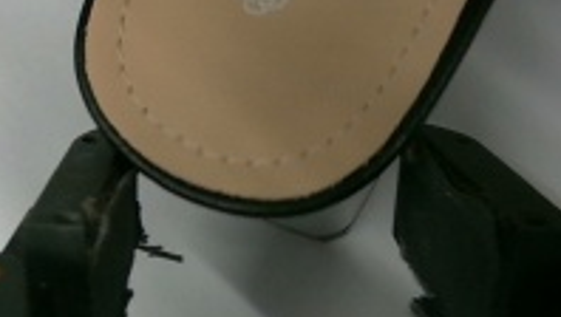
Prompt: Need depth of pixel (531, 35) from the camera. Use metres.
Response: about 0.138 m

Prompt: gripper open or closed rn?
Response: Open, fingers wide apart.

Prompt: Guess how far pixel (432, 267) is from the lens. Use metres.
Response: about 0.087 m

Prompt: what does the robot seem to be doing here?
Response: It looks to be picking up or placing a piece of footwear.

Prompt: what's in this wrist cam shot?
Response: A close-up of the rounded end of a shoe or sandal with a tan stitched insole and black edging, between two worn dark gripper fingers over a pale grey surface.

